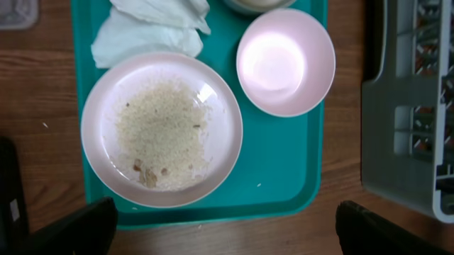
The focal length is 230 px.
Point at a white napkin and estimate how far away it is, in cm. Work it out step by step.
Pixel: (131, 36)
Edges: (98, 34), (198, 34)
Size in the image = 198 - 98 = 100 px
Actual size ≈ 11.4 cm
Distance = focal length · actual size / size in the image = 230 · 11.4 / 100 = 26.2 cm
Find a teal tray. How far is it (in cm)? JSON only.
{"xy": [278, 166], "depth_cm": 32.5}
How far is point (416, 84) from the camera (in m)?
0.259
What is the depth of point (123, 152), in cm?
28.3
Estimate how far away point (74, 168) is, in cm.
28.3
